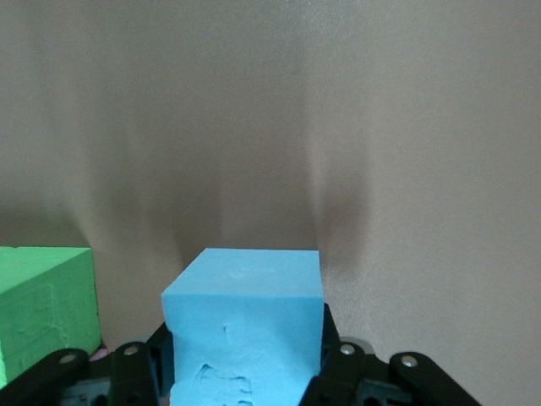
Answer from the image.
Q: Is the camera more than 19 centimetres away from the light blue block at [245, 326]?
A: Nope.
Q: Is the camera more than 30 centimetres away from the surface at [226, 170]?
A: Nope.
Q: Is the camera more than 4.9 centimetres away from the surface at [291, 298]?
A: Yep.
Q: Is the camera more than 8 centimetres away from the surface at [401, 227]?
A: Yep.
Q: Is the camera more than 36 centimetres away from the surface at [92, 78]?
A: Nope.
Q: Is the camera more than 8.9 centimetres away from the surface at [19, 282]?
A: Yep.
